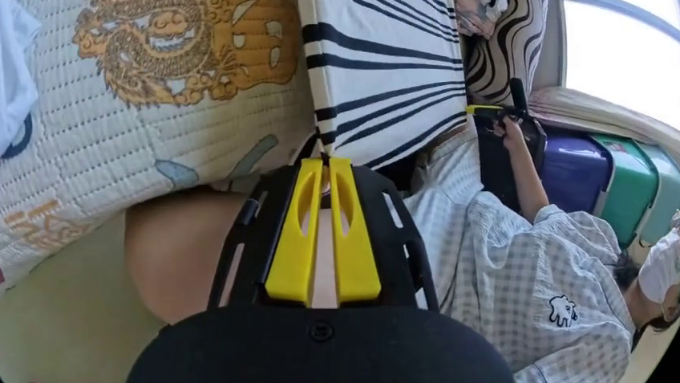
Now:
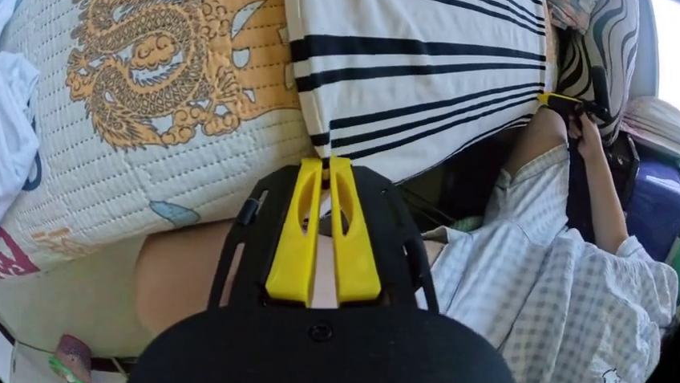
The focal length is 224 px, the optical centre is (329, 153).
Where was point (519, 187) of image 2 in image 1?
[436, 163]
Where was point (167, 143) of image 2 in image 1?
[180, 103]
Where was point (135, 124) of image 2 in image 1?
[150, 83]
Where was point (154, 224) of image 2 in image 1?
[157, 185]
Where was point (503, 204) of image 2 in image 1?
[425, 177]
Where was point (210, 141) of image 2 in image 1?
[214, 104]
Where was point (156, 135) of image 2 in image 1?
[170, 95]
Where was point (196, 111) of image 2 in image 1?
[204, 78]
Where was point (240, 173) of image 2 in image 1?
[235, 135]
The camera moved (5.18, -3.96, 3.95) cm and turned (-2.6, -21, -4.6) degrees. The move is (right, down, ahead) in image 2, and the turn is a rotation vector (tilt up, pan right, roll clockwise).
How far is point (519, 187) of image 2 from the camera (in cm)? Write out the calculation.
In image 1: (436, 163)
Lens distortion: too large to triangulate
Depth by eye ≈ 35.0 cm
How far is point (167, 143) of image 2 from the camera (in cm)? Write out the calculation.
In image 1: (180, 103)
Lens distortion: too large to triangulate
Depth by eye ≈ 11.4 cm
